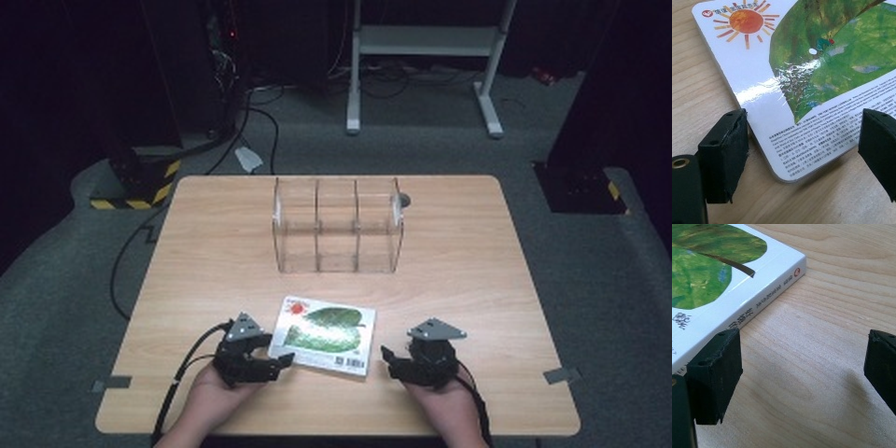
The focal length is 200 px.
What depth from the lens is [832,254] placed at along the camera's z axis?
164mm

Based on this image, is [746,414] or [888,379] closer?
[888,379]

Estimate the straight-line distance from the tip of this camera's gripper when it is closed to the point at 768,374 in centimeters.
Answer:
2.5

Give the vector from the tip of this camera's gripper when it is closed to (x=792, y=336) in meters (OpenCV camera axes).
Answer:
(-0.005, -0.006, 0.017)

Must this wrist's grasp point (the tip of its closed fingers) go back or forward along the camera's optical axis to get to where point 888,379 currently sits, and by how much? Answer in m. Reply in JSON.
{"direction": "back", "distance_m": 0.035}

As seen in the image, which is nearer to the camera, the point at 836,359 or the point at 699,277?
the point at 836,359

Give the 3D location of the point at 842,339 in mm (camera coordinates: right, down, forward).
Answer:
(36, 2, 125)

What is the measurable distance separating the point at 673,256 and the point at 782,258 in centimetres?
8.5

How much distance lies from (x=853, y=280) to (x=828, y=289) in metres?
0.02

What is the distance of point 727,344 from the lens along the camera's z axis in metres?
0.08

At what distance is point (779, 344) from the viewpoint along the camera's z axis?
127 millimetres

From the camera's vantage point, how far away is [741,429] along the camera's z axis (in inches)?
4.09

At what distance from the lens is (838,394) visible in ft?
0.36

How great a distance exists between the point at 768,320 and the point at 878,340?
0.07 m

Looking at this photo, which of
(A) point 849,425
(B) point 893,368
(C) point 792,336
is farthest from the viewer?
(C) point 792,336

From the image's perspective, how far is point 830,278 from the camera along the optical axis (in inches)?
5.94

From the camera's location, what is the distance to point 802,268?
149mm

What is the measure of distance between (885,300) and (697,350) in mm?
124

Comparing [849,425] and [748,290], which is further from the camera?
[748,290]

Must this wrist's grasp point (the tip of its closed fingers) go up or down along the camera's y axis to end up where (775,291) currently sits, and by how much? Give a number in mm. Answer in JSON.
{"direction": "up", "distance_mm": 37}

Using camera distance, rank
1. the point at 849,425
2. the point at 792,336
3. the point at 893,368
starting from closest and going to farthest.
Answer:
the point at 893,368 → the point at 849,425 → the point at 792,336

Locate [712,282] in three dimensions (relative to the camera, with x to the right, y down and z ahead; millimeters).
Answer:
(-48, -36, 137)

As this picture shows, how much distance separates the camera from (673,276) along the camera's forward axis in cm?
14.3

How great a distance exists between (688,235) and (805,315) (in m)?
0.12

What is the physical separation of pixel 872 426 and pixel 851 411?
0.46 inches

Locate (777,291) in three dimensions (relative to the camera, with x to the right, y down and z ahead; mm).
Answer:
(-5, -31, 141)

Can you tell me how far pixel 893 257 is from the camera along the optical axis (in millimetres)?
157
